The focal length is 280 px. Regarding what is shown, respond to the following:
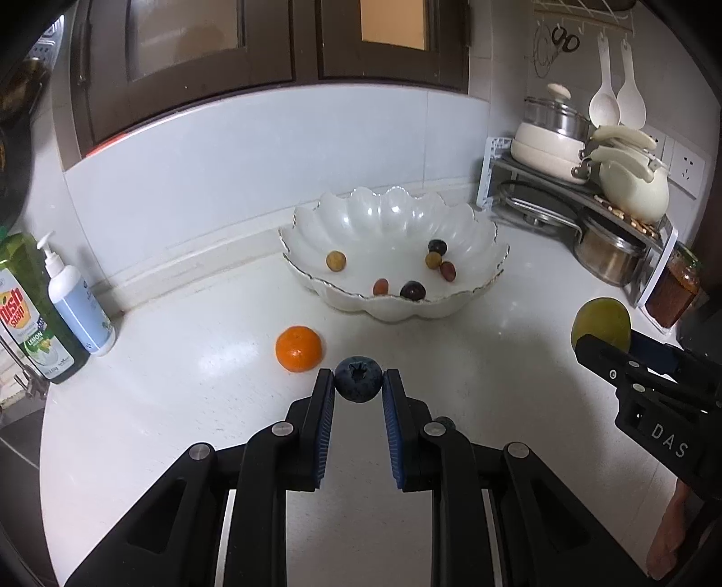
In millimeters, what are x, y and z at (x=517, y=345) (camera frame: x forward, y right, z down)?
(274, 181, 43)

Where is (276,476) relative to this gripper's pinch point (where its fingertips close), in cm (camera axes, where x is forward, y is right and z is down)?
(-7.3, -2.0, 0.8)

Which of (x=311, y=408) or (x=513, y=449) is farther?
(x=311, y=408)

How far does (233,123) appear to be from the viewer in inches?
11.04

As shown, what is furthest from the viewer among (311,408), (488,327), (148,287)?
(148,287)

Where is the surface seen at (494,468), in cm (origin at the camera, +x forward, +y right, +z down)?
(6.0, 3.8, 4.5)

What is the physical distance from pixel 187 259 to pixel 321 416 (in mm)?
374

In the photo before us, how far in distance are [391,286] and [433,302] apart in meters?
0.106

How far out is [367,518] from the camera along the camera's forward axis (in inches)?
6.33

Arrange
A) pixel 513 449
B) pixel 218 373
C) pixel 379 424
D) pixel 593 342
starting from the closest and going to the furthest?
pixel 513 449, pixel 593 342, pixel 379 424, pixel 218 373

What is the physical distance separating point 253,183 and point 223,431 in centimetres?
32.3

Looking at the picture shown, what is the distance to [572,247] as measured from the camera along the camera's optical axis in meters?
0.442

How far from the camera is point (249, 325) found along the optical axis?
30.8 centimetres

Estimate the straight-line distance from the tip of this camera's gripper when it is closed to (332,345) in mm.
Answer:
157

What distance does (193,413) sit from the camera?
0.221 metres

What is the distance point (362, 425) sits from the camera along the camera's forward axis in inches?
8.67

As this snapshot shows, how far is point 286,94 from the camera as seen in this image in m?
0.287

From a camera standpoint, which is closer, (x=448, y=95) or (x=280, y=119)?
(x=280, y=119)

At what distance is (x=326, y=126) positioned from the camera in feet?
1.134

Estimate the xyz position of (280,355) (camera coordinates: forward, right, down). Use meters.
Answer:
(0.244, -0.070, 0.044)

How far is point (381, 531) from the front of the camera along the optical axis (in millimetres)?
152

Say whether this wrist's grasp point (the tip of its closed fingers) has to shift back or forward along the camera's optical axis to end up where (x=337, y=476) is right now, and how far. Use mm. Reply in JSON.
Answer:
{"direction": "forward", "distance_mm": 56}

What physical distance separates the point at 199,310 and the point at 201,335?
4.9 centimetres

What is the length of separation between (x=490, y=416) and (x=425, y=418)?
6.98 inches

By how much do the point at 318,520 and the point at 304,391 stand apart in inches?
4.68

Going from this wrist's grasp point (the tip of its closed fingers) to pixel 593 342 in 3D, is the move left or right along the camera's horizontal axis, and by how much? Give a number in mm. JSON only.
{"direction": "right", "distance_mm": 136}

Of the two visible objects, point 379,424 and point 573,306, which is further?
point 573,306
